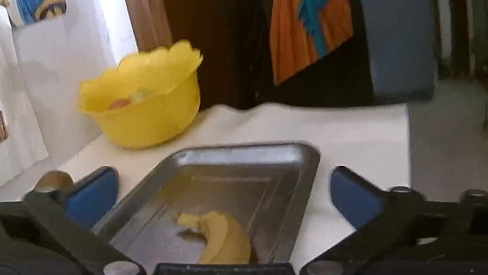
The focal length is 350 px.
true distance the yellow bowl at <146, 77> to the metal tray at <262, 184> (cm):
34
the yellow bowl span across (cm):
17
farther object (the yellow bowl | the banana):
yellow bowl
